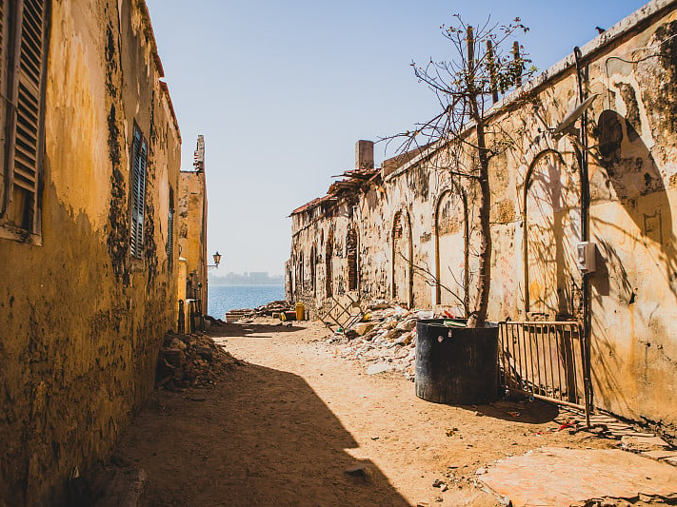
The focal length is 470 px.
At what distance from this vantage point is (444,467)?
3993mm

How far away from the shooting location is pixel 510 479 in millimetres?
3525

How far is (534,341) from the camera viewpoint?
6.26 meters

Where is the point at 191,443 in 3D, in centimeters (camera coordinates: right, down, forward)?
(-138, 180, 453)

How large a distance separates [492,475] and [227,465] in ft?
7.08

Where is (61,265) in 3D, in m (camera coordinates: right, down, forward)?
(-1.62, 0.07, 2.82)

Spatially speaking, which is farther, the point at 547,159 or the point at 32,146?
the point at 547,159

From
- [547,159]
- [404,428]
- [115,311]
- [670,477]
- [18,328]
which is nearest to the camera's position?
[18,328]

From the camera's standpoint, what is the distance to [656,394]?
4.40 metres

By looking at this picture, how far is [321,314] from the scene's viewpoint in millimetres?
19425

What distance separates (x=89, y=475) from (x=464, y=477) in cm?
274

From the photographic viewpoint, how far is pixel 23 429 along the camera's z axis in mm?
2310

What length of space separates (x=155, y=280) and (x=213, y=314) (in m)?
53.0

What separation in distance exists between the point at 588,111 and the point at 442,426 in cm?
384

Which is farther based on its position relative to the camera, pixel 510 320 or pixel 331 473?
pixel 510 320

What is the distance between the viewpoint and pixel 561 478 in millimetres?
3486

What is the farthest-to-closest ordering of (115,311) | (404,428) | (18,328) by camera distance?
(404,428) > (115,311) > (18,328)

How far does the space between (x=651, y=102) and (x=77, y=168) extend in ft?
16.3

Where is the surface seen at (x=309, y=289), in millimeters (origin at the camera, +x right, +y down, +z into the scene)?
(-1324, 1698, 22284)

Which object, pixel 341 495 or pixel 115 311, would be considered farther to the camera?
pixel 115 311

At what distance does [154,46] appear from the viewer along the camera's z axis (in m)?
6.14

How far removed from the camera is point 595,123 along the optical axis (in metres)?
5.16

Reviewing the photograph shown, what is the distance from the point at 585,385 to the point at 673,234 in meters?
1.87
